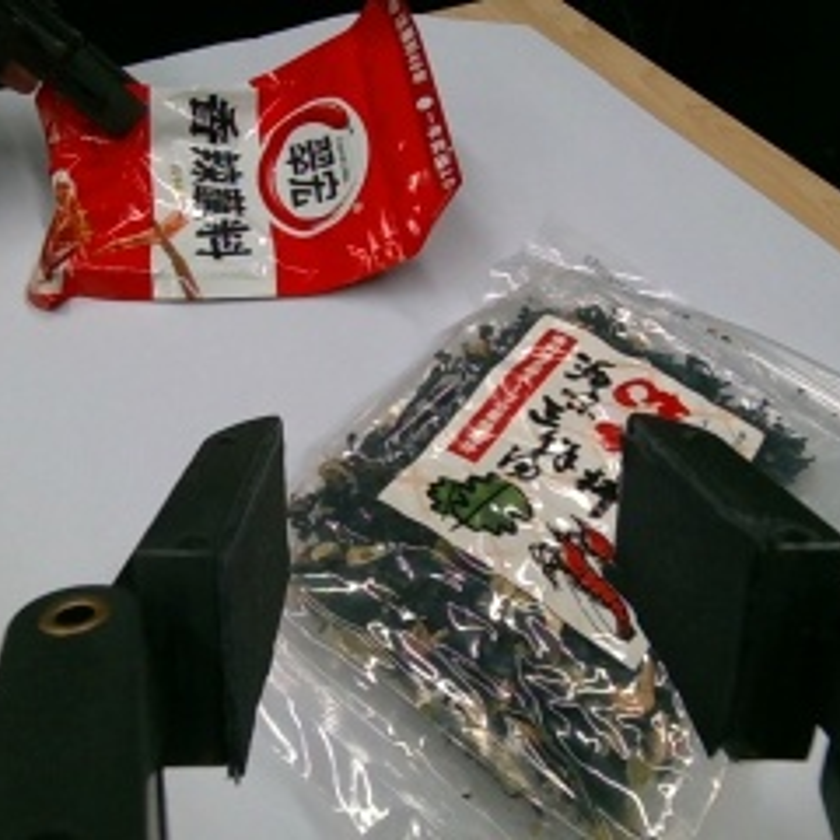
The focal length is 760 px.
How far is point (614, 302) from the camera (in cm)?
34.1
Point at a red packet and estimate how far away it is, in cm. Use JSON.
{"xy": [271, 190], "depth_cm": 39.5}
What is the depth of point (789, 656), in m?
0.072
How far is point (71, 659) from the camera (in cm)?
6.0
